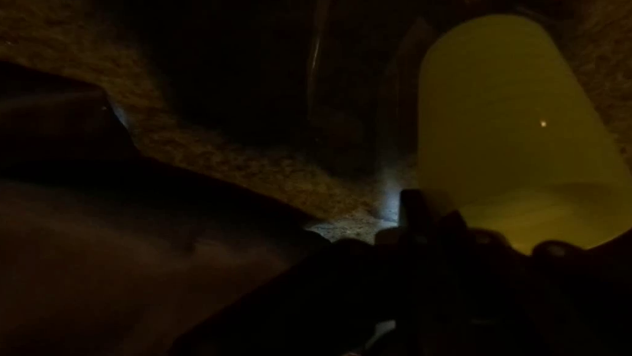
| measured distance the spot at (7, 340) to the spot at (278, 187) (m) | 0.202 |
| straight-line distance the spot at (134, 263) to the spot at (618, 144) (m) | 0.331 |
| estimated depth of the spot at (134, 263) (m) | 0.328 |
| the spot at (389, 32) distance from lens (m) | 0.228 |
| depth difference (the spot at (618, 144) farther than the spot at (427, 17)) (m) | 0.048 |
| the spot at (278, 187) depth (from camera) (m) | 0.339 |
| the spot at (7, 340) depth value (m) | 0.309 |
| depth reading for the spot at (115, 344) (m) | 0.329 |
